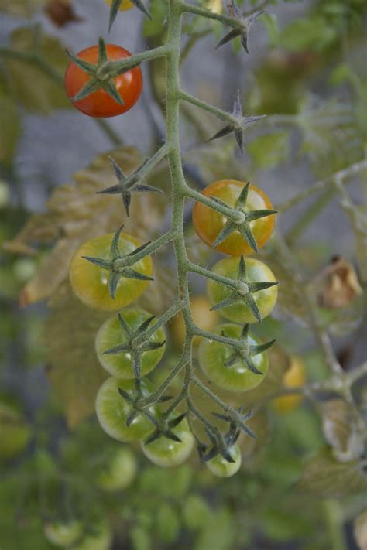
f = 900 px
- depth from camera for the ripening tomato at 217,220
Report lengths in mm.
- 282 millimetres
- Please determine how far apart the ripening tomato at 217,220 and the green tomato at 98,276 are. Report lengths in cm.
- 4.1 centimetres
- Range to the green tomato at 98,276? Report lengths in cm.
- 28.3 centimetres
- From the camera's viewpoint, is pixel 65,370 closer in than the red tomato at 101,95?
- No
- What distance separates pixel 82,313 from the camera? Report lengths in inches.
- 14.6 inches
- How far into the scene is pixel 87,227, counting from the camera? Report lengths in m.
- 0.383 metres
